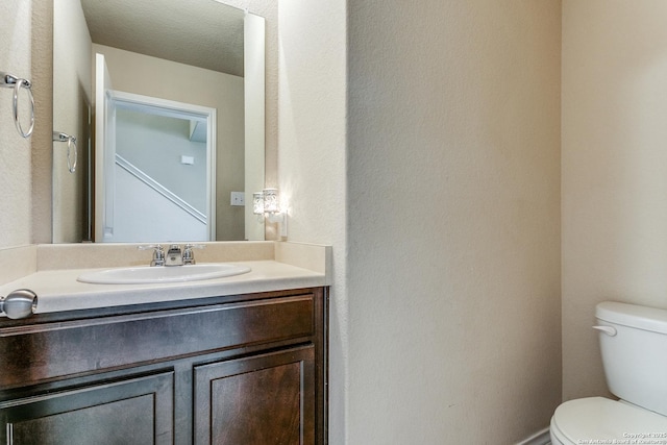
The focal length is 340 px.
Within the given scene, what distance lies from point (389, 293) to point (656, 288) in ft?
3.83

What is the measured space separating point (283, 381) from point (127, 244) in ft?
2.69

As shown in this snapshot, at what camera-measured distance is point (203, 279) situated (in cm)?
101

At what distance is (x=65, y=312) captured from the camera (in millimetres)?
815

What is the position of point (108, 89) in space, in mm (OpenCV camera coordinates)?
(-900, -535, 1362)

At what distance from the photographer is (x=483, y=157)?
141 centimetres

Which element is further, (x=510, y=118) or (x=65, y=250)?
(x=510, y=118)

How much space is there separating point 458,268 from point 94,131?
1536 millimetres

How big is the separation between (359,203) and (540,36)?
1.34m

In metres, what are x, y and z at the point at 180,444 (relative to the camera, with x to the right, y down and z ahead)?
(-0.42, 0.60, 0.93)

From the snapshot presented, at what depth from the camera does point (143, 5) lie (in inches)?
55.7

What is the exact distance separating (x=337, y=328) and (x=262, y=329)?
0.25 metres

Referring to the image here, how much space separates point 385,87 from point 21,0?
123 cm

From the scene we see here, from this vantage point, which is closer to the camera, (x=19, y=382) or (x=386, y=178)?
(x=19, y=382)

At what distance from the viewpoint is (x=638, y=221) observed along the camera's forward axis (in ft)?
4.76

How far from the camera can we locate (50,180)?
1.24 meters

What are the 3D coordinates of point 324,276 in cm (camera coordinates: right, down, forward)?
(-3, 18, 114)

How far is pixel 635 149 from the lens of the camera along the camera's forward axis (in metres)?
1.46

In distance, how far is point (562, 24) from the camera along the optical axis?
1.73 m

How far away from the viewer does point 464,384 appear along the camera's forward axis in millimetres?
1343

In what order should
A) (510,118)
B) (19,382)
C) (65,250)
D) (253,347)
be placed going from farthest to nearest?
(510,118), (65,250), (253,347), (19,382)

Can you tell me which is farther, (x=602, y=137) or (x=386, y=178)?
(x=602, y=137)

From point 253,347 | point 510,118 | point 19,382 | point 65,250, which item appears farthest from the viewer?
point 510,118
